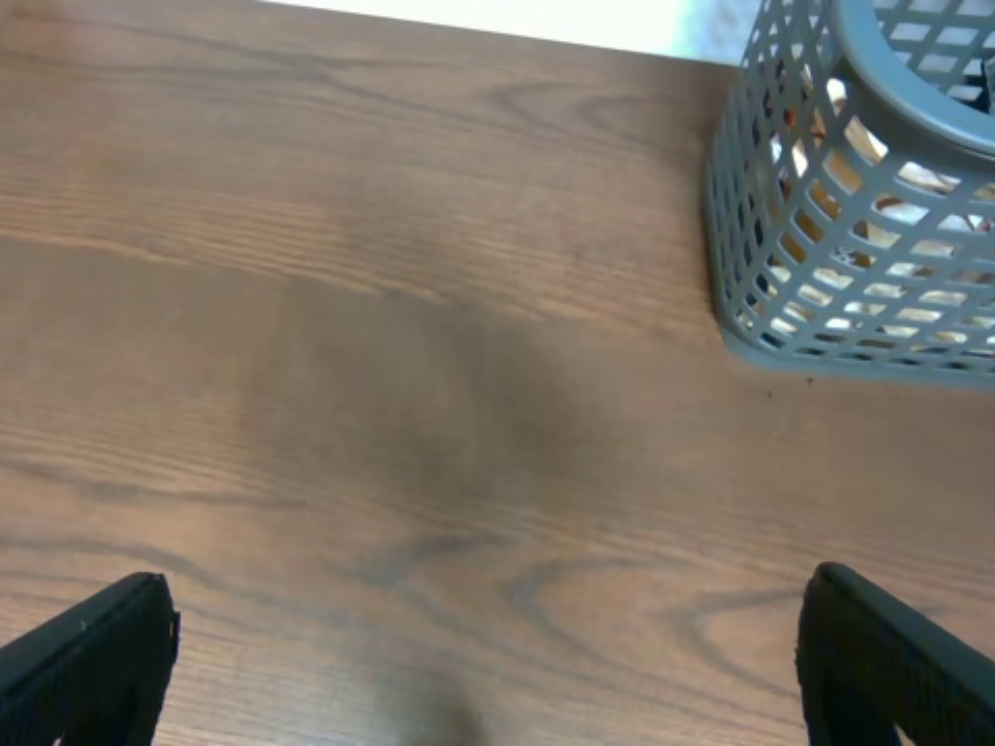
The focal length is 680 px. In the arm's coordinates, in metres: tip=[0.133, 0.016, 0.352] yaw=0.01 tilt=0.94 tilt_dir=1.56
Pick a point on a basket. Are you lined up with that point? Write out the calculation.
Basket: pixel (906, 210)
Going straight down, the gripper lands at: (416, 702)
Error right in the picture: about 0.250 m
Error up in the picture: about 0.231 m
Picture right, in the arm's axes = (cos(yaw), sin(yaw)) = (cos(0.01), sin(0.01)) = (1.000, 0.010)
Picture up, in the arm's axes = (-sin(yaw), cos(yaw)) = (-0.010, 1.000)
Move = error right * picture right + error up * picture up = 0.250 * (1.000, 0.010) + 0.231 * (-0.010, 1.000) = (0.248, 0.234) m
Goal = tip + move = (0.133, 0.016) + (0.248, 0.234) = (0.381, 0.250) m
Length of the move = sqrt(0.248^2 + 0.234^2) = 0.341 m
Lined up (within 0.02 m)? 0.341 >= 0.02, so no
